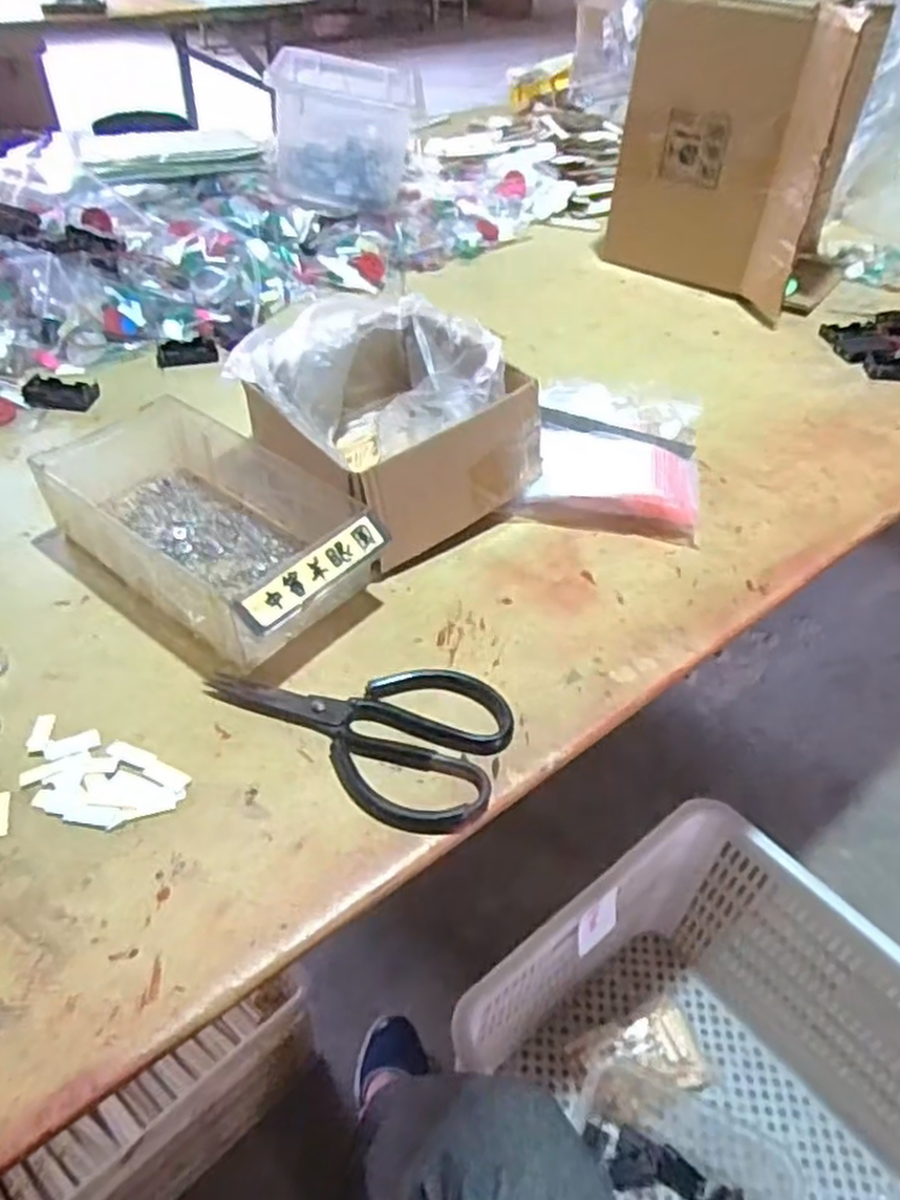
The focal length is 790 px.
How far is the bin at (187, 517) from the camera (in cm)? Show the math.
Edge pixels: (93, 432), (327, 616)
Physical size ≈ 21.7 cm
Apparent size = √((327 - 93)² + (616 - 432)²) = 298 px
Depth = focal length · physical size / apparent size = 790 · 21.7 / 298 = 57.5 cm
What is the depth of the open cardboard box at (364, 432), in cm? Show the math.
Edge pixels: (291, 310), (486, 519)
Physical size ≈ 23.2 cm
Apparent size = √((486 - 291)² + (519 - 310)²) = 286 px
Depth = focal length · physical size / apparent size = 790 · 23.2 / 286 = 64.1 cm
